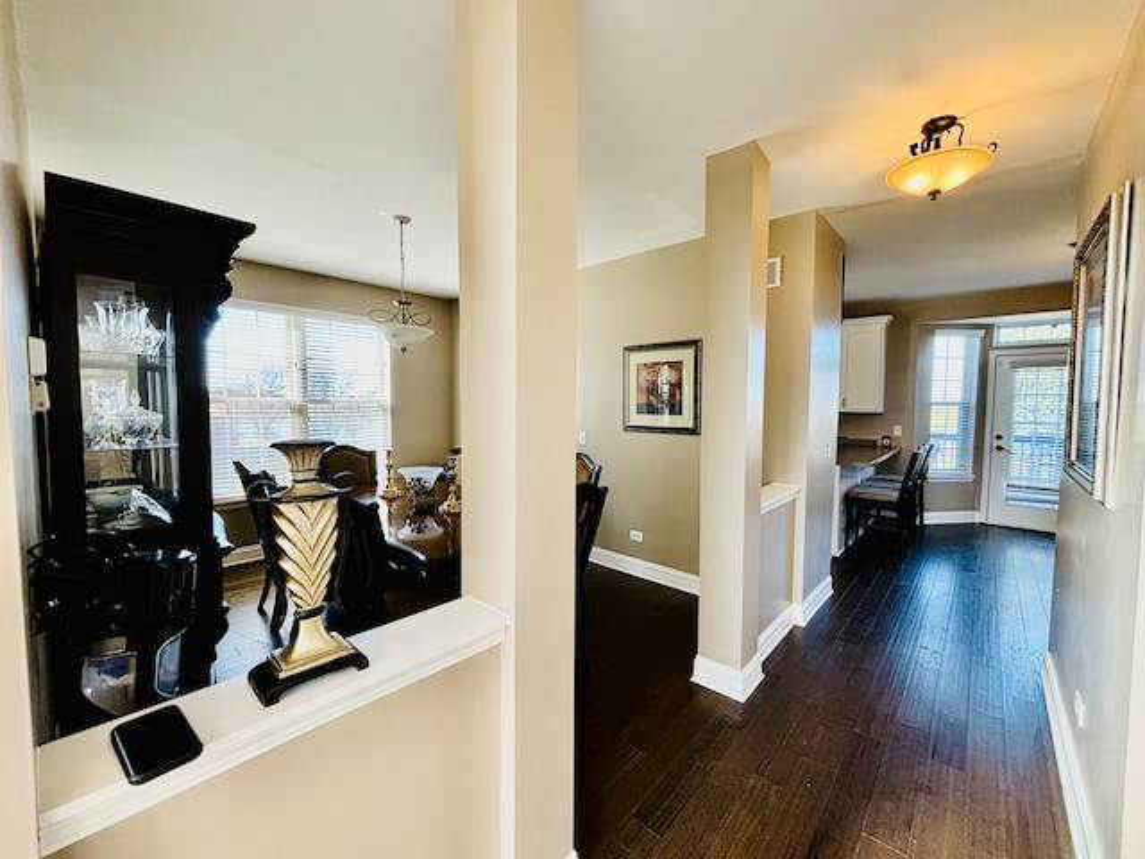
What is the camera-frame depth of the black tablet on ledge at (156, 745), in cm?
78.4
